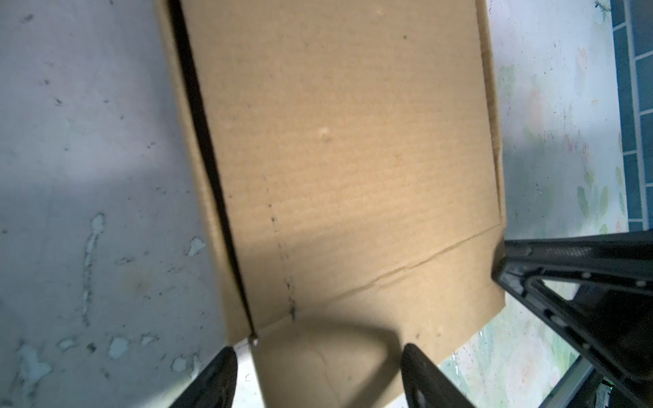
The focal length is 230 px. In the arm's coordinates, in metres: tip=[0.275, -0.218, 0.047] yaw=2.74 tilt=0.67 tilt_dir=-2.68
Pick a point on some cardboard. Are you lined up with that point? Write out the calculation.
Cardboard: pixel (345, 108)
Spot straight below the gripper: (315, 356)
Gap right in the image ~ 0.003 m
Gap up in the image ~ 0.089 m
Image right, in the arm's axes = (cos(yaw), sin(yaw)) = (cos(2.74), sin(2.74)) = (-0.920, 0.391)
Image up, in the arm's axes = (-sin(yaw), cos(yaw)) = (-0.391, -0.920)
Move = gap right * image right + gap up * image up = 0.003 * (-0.920, 0.391) + 0.089 * (-0.391, -0.920) = (-0.038, -0.081) m
Goal = tip + move = (0.275, -0.218) + (-0.038, -0.081) = (0.237, -0.299) m
Length of the move = sqrt((-0.038)**2 + (-0.081)**2) = 0.089 m
Lined up (within 0.02 m)? 0.089 >= 0.02, so no
